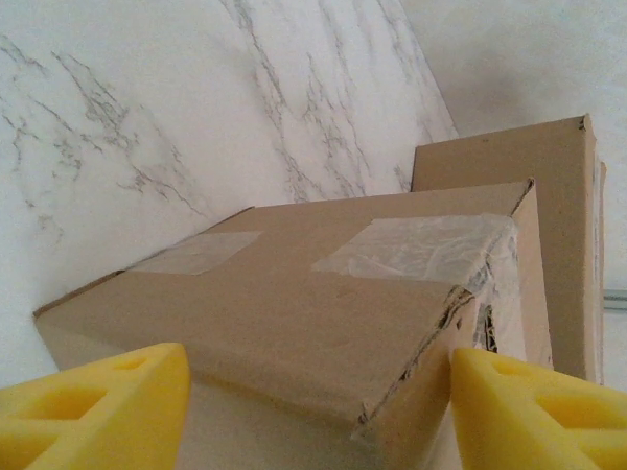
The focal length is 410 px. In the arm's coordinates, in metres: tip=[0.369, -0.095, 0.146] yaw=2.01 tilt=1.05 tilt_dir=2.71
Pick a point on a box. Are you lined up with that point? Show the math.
Box: pixel (555, 151)
Where the gripper would land, going straight down: (317, 365)
Gap right in the image: about 0.332 m
Gap up in the image: about 0.127 m
Image right, in the arm's axes = (cos(yaw), sin(yaw)) = (cos(2.01), sin(2.01)) = (-0.425, 0.905)
Image up, in the arm's axes = (-sin(yaw), cos(yaw)) = (-0.905, -0.425)
Move = gap right * image right + gap up * image up = 0.332 * (-0.425, 0.905) + 0.127 * (-0.905, -0.425) = (-0.256, 0.246) m
Goal = tip + move = (0.369, -0.095) + (-0.256, 0.246) = (0.113, 0.151) m
Distance to move = sqrt((-0.256)^2 + 0.246^2) = 0.355 m
Lined up (within 0.02 m)? 0.355 >= 0.02, so no
